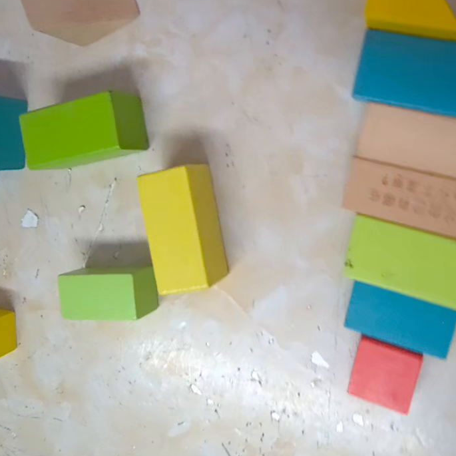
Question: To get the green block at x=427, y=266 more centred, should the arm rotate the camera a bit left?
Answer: no

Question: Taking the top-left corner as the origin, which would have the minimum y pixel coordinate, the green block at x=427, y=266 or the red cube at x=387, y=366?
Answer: the green block

